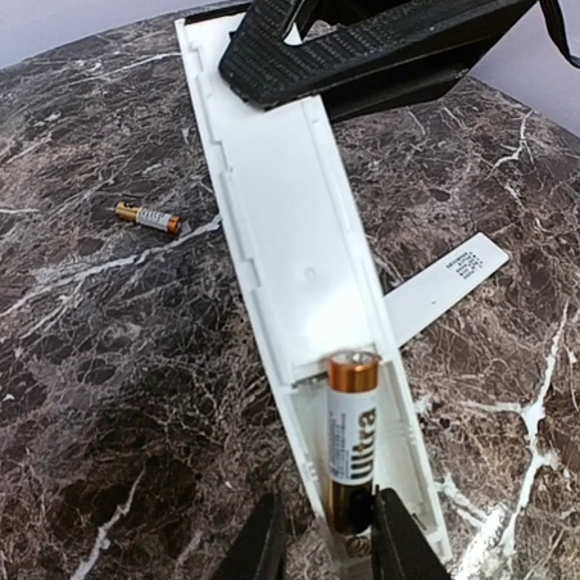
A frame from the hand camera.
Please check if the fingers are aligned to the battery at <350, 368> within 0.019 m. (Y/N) N
